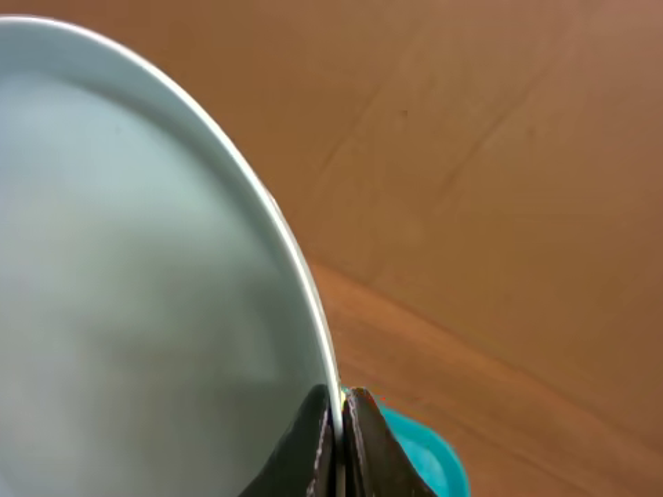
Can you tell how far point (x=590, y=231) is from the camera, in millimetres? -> Looks like 571 millimetres.
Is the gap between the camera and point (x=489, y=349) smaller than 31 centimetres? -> nope
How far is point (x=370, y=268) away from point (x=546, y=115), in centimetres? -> I'd say 29.7 centimetres.
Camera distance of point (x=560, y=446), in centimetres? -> About 61.8 centimetres.
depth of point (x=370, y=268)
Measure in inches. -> Roughly 25.4 inches from the viewpoint.
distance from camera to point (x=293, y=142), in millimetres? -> It's roughly 565 millimetres from the lens.
